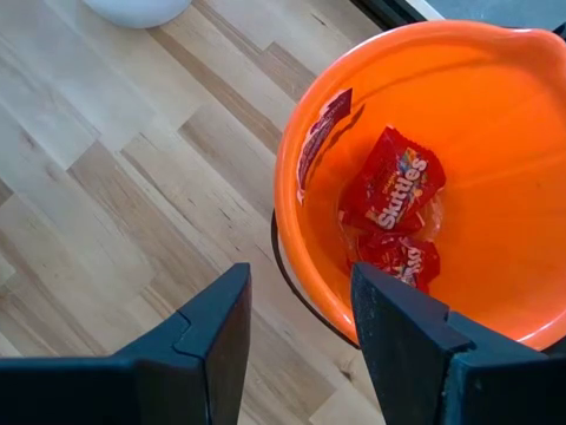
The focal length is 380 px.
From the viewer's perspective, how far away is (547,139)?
209 millimetres

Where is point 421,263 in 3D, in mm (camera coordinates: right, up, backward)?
(100, -37, -279)

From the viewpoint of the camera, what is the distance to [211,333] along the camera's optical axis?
0.064 meters

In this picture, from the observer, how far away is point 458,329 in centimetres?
6.8

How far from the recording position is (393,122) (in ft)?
0.909

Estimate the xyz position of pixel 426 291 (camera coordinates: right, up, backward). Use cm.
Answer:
(9.7, -5.3, -26.0)

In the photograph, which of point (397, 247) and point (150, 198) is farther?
point (150, 198)

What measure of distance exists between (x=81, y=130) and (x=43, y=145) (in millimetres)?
36

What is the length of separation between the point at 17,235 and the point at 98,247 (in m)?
0.071

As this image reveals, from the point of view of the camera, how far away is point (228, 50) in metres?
0.326

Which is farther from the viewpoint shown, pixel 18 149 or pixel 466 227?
pixel 18 149

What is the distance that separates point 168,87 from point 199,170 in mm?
77

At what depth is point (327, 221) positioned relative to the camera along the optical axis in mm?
303

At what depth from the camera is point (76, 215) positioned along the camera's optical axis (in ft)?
1.034

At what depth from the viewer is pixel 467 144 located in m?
0.262

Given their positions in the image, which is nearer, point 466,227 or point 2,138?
point 466,227

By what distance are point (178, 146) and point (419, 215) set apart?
8.00 inches
